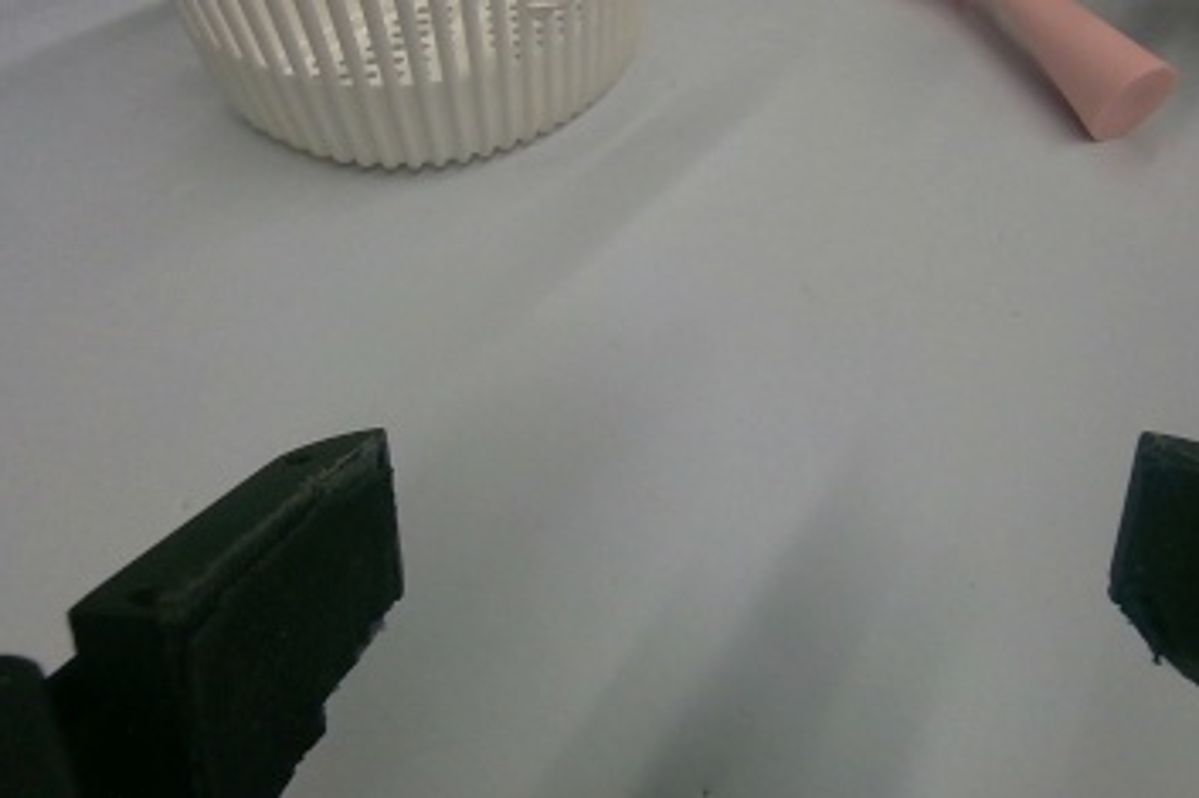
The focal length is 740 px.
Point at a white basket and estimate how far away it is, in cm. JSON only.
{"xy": [456, 76], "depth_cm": 21.0}
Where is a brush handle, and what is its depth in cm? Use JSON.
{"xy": [1112, 76], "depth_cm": 25.8}
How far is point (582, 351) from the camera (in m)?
0.20
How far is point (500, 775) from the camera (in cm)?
14.0
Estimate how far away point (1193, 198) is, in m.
0.26
